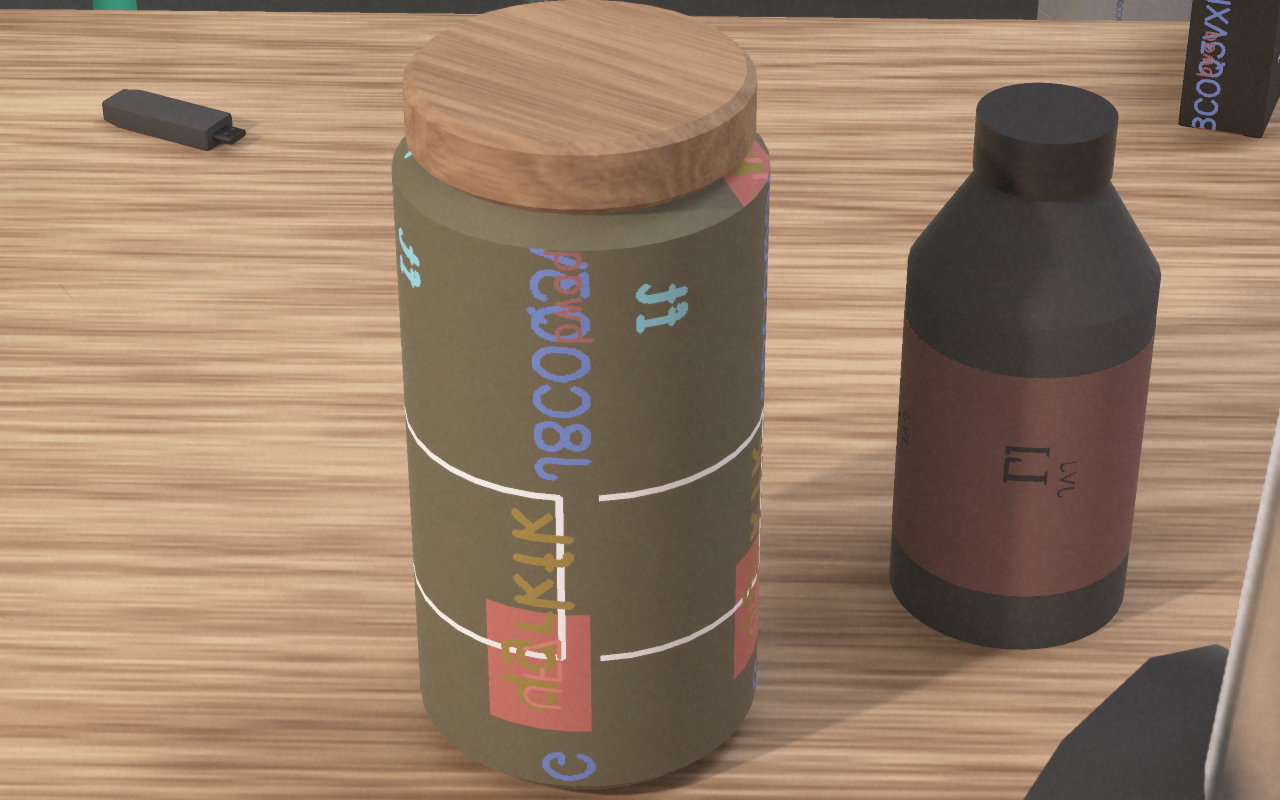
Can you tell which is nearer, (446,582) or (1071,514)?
(446,582)

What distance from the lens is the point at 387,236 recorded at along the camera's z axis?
776 mm

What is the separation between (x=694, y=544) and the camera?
1.754 feet

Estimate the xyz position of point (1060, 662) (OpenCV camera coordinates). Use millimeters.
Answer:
(95, 59, 604)

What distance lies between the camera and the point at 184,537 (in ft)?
2.119

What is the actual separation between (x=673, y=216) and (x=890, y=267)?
272 mm

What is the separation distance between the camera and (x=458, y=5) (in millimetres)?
2644

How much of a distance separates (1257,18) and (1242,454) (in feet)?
0.619

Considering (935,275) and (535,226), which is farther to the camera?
(935,275)

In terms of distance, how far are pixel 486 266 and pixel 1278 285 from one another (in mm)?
328

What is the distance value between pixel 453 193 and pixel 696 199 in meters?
0.046

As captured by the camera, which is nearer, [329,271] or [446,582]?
[446,582]

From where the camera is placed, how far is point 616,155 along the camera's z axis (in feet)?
1.590

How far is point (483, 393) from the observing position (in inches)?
20.19

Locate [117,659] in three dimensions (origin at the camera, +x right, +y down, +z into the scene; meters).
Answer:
(-0.118, 0.059, 0.605)

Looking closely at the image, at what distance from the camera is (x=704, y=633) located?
54.9 centimetres

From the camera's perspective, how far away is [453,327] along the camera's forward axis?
20.07 inches
